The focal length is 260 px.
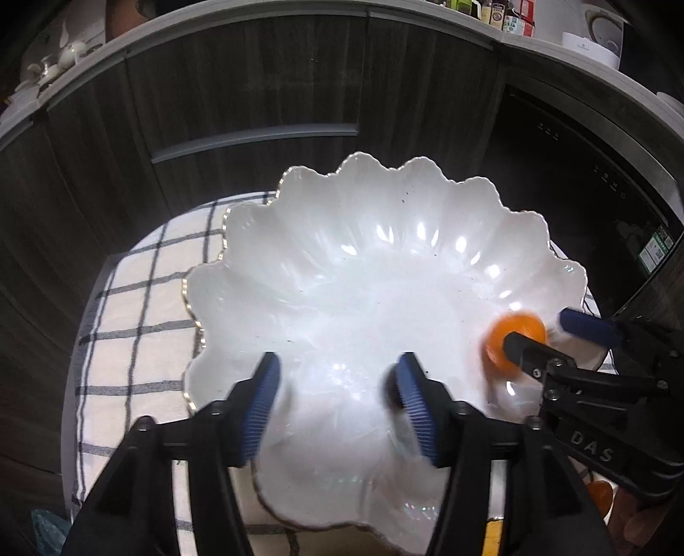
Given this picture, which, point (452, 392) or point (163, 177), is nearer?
point (452, 392)

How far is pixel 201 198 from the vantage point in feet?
2.24

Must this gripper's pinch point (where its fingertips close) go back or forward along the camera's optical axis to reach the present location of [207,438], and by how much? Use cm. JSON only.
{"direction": "back", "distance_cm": 7.3}

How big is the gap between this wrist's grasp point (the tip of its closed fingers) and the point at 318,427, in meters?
0.05

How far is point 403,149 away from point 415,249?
576 mm

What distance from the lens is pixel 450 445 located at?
58 mm

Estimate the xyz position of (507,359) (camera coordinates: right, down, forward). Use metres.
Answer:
(0.112, 0.046, 0.146)

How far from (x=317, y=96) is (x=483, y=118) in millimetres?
489

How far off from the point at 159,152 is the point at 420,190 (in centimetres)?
70.7

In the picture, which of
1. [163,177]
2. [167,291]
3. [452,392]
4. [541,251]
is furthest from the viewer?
[163,177]

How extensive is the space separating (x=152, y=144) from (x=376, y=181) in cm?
67.9

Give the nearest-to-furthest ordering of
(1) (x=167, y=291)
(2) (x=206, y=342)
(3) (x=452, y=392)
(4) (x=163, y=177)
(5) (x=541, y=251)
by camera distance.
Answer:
(2) (x=206, y=342) < (3) (x=452, y=392) < (5) (x=541, y=251) < (1) (x=167, y=291) < (4) (x=163, y=177)

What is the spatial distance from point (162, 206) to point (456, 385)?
0.88m

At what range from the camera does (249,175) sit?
2.166 ft

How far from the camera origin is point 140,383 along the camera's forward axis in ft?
0.50

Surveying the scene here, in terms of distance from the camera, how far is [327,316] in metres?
0.19

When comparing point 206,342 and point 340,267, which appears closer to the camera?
point 206,342

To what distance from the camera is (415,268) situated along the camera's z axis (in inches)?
8.76

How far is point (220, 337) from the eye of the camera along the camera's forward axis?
0.13 meters

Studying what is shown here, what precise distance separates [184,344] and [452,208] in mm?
263

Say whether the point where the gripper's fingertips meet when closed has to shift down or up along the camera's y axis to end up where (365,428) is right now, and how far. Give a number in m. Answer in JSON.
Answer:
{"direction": "down", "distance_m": 0.049}

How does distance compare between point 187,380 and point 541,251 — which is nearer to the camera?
point 187,380

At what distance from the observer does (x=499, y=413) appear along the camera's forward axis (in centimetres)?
14.7

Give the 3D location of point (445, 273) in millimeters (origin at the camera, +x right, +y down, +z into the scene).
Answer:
(95, -16, 221)

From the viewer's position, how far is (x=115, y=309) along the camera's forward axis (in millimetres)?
187

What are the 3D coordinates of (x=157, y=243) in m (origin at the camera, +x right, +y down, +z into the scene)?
(-0.203, -0.054, 0.241)

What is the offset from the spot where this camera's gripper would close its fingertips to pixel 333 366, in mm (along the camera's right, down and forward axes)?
(-3, 16, 39)
